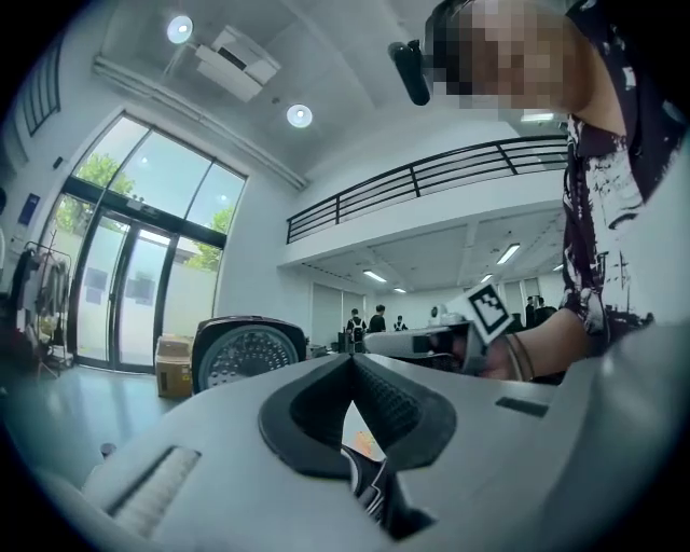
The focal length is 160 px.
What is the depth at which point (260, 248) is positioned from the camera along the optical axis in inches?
130.97

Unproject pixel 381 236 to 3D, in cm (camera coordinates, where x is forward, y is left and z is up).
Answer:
(231.3, -50.3, 54.1)

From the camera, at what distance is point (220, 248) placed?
2775 millimetres

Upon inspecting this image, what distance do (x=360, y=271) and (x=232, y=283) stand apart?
324.4 centimetres

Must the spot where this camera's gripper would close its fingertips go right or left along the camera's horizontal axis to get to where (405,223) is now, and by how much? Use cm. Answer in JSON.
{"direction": "right", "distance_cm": 80.6}

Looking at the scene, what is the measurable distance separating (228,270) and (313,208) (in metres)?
2.226

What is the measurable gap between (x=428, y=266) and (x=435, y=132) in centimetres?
310.7

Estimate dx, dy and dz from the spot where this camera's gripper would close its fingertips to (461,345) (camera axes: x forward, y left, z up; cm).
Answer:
(5.1, -12.9, -3.2)

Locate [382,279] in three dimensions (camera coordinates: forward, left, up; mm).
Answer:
(4349, -965, -165)

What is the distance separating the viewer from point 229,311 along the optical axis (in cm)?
261.0

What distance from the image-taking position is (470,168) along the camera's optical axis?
190.1 centimetres

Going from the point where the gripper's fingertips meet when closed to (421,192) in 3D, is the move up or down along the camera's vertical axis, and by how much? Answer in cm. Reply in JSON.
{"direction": "up", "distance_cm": 134.7}

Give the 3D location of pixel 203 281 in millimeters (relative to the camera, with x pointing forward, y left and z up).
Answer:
(2465, 2669, -154)

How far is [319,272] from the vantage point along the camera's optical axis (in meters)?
4.744

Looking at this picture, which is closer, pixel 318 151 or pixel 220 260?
pixel 220 260

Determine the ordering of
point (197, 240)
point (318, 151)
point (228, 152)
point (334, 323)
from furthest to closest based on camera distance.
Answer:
point (334, 323) → point (318, 151) → point (228, 152) → point (197, 240)

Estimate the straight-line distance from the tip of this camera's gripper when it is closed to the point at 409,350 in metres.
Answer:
0.097

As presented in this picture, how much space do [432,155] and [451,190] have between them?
3.427 ft

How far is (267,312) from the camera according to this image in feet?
10.662

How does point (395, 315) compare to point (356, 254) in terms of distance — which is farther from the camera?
point (395, 315)

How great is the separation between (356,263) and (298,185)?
268.0cm

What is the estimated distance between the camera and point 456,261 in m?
3.587

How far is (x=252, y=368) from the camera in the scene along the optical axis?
0.995 feet

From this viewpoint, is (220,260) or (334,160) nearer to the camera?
(220,260)

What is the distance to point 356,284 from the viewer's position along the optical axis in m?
6.255

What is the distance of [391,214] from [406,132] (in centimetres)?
219.6

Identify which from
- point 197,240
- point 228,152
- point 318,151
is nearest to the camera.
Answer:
point 197,240
